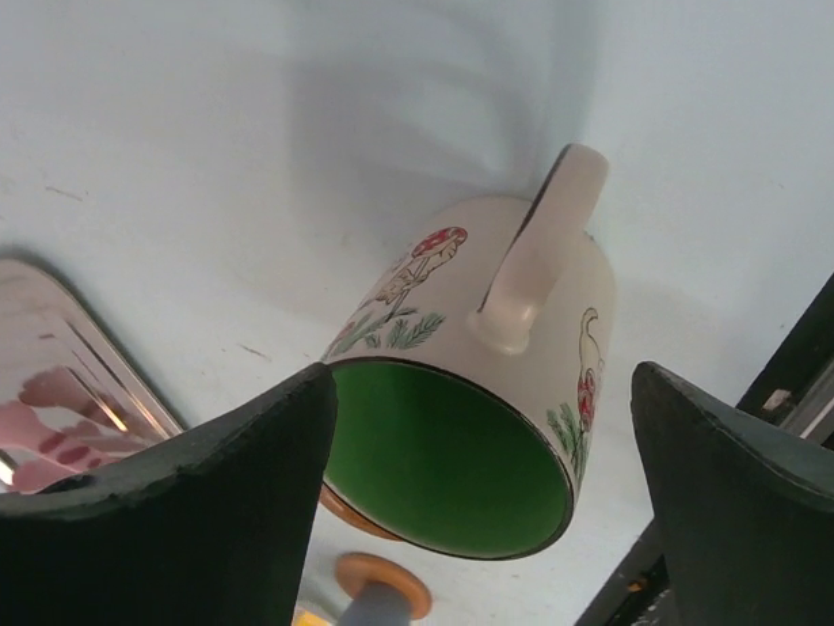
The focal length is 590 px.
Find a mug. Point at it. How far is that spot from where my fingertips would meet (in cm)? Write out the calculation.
Where the fingertips would meet: pixel (480, 371), depth ≈ 14.9 cm
Mug: pixel (464, 355), depth ≈ 16.9 cm
Forward = object depth − fingertip depth = 16.9 − 14.9 = 2.0 cm
Right of the fingertips ≈ -0.5 cm
Down from the fingertips ≈ -0.2 cm
Total distance = √(forward² + right² + down²) = √(2.0² + (-0.5)² + (-0.2)²) = 2.1 cm
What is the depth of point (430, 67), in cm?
23.0
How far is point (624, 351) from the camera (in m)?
0.28
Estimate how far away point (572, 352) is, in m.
0.20
